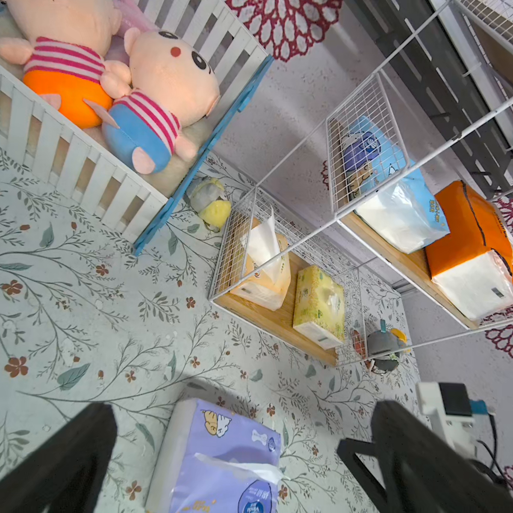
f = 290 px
The real width of the cream-yellow pack at pixel 320,294 is roughly 0.100 meters.
